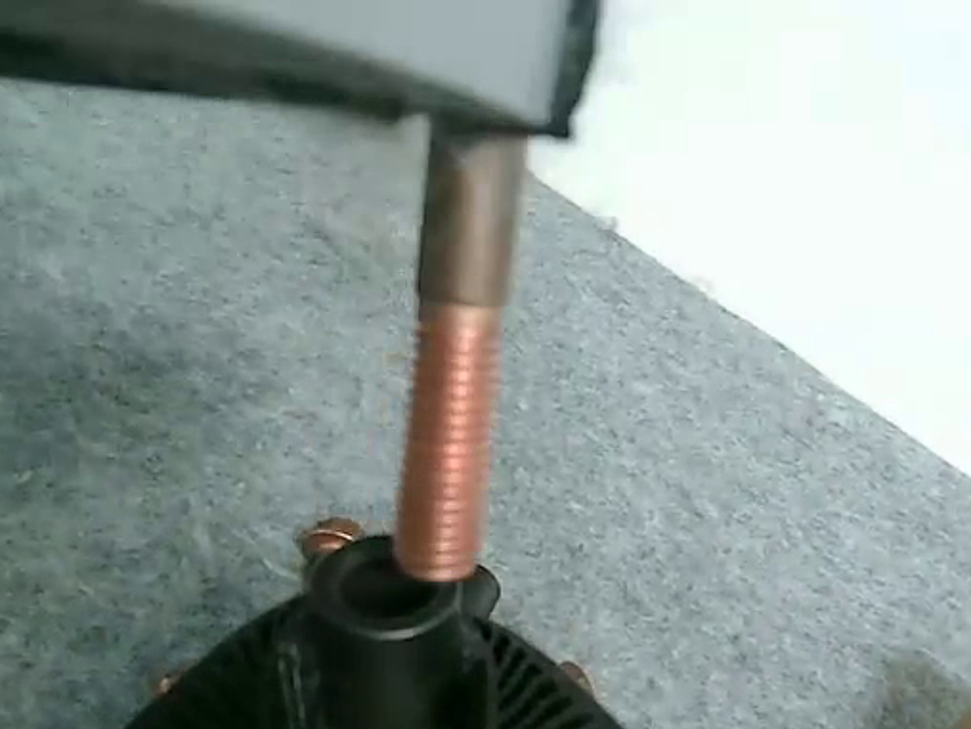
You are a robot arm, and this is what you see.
So how far away from us is the copper-coloured metal bolt @ (474, 173) in this picture? Use m. Use a full sentence. Answer: The distance between the camera and the copper-coloured metal bolt @ (474, 173) comes out to 0.08 metres.
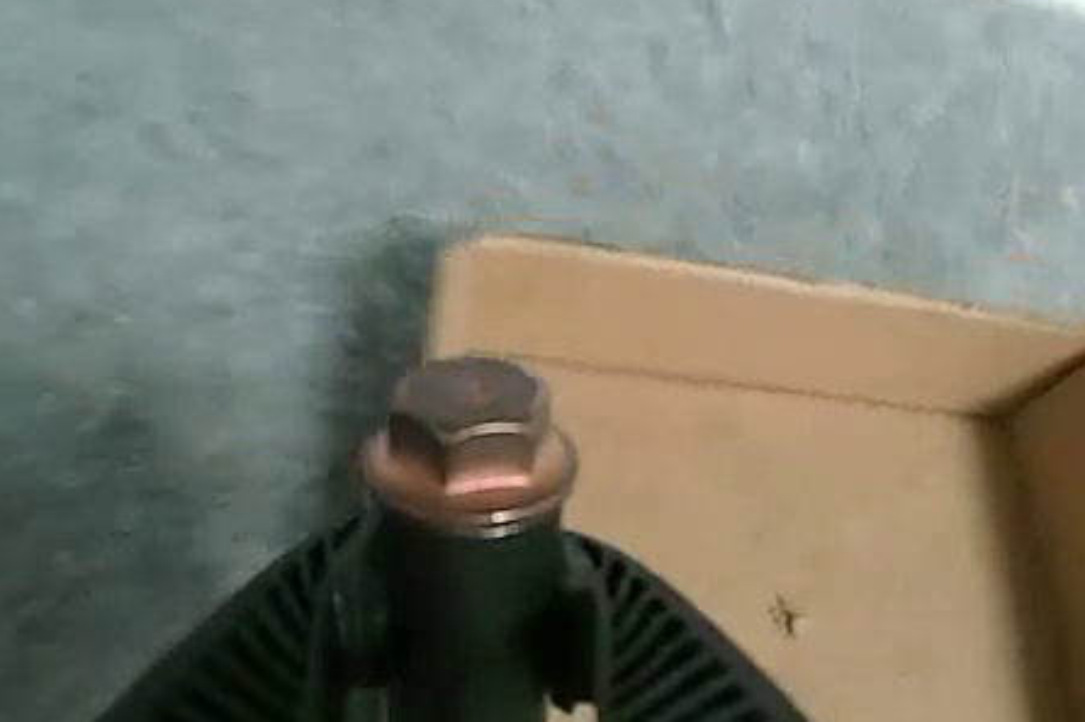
So how far away from us is the copper-coloured metal bolt @ (468, 458) in this picture? Use m. Use a full sentence. Answer: The distance between the camera and the copper-coloured metal bolt @ (468, 458) comes out to 0.10 metres.
